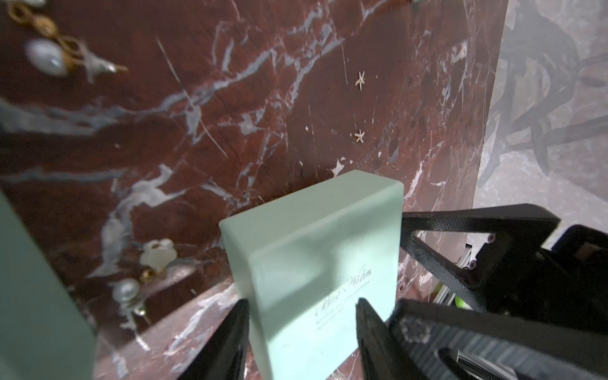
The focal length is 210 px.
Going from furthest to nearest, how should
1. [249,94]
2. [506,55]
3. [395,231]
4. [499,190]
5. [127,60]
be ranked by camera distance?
1. [499,190]
2. [506,55]
3. [395,231]
4. [249,94]
5. [127,60]

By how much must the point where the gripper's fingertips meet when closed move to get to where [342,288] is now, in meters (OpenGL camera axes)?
(0.020, 0.004, -0.012)

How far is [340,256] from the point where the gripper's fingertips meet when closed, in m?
0.028

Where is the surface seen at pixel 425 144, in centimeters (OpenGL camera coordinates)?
(13.4, 4.6, -23.2)

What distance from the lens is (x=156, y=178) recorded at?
80 mm

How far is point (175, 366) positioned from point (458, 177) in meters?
0.404

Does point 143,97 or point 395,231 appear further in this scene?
point 395,231

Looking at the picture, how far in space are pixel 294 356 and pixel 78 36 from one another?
0.132 meters

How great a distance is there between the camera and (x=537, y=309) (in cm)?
11.5

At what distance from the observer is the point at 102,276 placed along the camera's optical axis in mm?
75

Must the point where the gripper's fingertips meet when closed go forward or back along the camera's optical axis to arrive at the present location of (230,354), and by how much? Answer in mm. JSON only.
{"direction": "back", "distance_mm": 24}

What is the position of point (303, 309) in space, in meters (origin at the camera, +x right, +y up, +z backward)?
(0.001, -0.049, -0.093)

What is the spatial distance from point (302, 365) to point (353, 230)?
6.5 centimetres

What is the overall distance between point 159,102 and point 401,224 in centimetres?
13.5

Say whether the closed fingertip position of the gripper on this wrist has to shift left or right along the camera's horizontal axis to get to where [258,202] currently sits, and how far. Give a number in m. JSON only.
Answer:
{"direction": "left", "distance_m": 0.023}

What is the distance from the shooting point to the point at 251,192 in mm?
107

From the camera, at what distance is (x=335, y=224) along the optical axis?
0.306 feet

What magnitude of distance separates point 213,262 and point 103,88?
0.243 feet

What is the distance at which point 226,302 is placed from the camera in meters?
0.110

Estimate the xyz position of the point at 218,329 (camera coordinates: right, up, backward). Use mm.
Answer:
(-30, -46, -75)

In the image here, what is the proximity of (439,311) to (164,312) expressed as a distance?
0.351ft

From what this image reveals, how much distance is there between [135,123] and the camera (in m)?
0.073

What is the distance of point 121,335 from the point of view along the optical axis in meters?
0.083

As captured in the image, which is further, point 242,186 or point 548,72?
point 548,72

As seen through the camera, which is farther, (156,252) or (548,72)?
(548,72)

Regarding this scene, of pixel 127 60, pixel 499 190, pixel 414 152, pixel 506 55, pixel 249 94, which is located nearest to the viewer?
pixel 127 60

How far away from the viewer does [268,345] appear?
0.086 m
